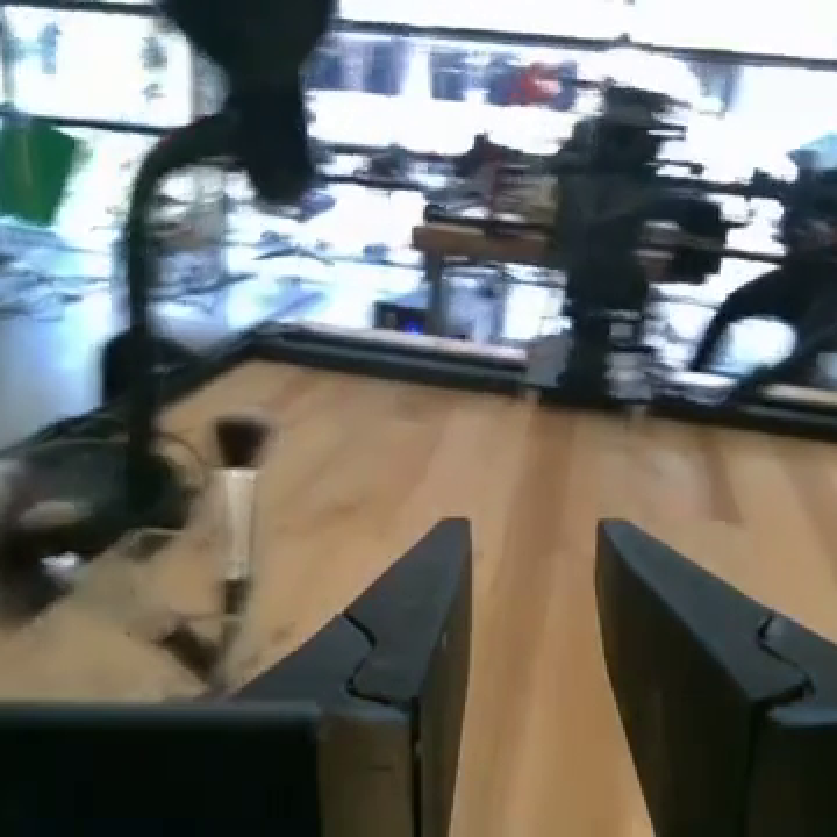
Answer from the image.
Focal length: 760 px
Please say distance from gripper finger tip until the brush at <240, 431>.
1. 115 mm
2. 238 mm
2. 238 mm

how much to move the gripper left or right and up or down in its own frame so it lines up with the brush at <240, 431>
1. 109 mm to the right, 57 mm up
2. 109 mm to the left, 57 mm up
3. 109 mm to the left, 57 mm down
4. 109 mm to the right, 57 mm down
3. 109 mm to the left, 57 mm down

